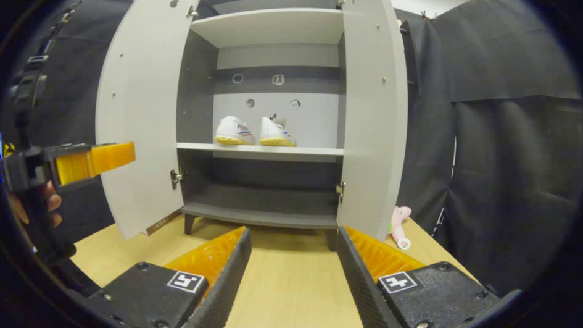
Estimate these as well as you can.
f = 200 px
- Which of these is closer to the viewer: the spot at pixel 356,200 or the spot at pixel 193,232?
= spot at pixel 356,200
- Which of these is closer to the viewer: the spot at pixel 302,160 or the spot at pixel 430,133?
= spot at pixel 302,160
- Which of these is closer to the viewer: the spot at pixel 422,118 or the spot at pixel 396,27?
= spot at pixel 396,27
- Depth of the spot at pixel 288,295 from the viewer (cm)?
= 34.1
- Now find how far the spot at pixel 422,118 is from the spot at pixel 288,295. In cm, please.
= 103.4
